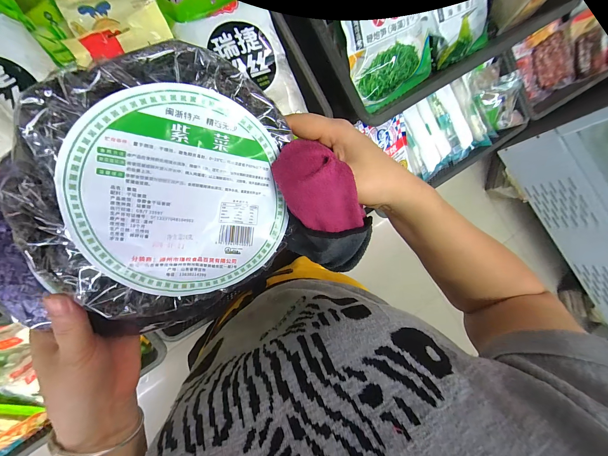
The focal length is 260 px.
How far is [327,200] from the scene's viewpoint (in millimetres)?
197

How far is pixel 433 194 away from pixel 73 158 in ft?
0.874

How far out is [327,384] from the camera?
0.184m

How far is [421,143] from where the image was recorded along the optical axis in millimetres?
735

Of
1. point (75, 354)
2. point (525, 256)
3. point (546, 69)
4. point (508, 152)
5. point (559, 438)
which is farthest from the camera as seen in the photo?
point (525, 256)

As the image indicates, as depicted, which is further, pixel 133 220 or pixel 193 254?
pixel 193 254

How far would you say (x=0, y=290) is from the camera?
17.2cm

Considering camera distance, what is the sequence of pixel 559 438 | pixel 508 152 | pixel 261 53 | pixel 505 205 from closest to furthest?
pixel 559 438, pixel 261 53, pixel 508 152, pixel 505 205

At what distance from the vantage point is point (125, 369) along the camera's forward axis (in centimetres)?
22.1

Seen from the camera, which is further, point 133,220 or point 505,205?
point 505,205

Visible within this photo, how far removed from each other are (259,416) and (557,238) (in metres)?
1.841

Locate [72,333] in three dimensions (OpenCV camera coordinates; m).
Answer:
(-0.161, 0.073, 0.178)

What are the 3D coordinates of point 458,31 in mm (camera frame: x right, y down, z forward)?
(307, -390, 509)

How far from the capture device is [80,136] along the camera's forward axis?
0.473 ft

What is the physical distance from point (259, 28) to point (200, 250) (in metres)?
0.333

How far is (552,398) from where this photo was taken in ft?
0.491

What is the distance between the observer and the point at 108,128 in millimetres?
149

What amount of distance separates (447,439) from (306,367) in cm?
9.6

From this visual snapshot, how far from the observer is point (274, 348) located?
0.235 metres

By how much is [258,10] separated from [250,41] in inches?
2.15

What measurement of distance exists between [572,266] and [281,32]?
189.2 centimetres

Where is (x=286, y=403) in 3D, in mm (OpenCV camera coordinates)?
(-12, 126, 183)

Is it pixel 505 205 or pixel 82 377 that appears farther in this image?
pixel 505 205
